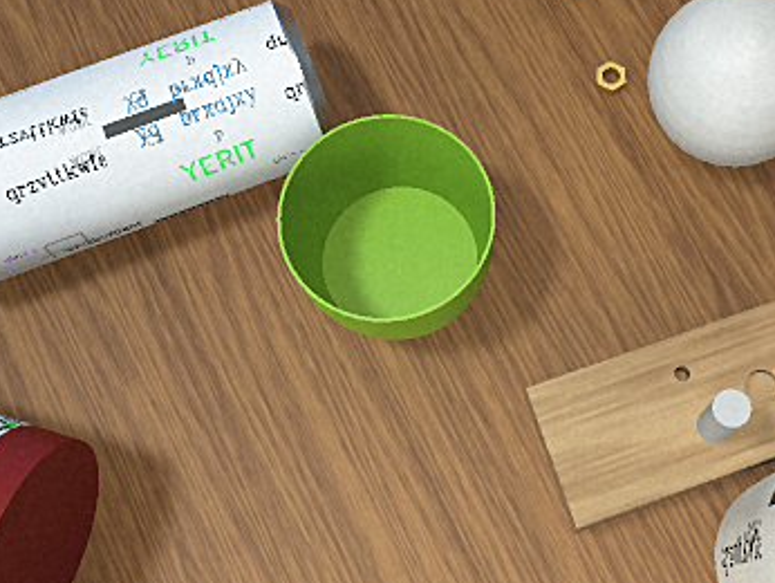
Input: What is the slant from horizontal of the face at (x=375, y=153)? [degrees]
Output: approximately 83°
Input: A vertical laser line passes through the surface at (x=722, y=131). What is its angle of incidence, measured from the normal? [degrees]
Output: approximately 65°
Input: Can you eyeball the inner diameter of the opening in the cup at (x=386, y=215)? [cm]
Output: approximately 6.2 cm
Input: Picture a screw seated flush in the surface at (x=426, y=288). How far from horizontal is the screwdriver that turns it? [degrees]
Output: approximately 90°
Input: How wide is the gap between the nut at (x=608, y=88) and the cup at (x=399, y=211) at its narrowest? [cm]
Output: approximately 6.3 cm
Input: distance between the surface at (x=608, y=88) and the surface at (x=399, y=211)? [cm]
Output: approximately 8.3 cm
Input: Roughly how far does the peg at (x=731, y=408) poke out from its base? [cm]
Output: approximately 3.0 cm
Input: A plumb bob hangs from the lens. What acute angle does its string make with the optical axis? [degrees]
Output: approximately 17°
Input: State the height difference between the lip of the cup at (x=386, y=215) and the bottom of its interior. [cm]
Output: approximately 4.4 cm
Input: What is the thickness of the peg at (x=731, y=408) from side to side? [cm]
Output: approximately 1.1 cm
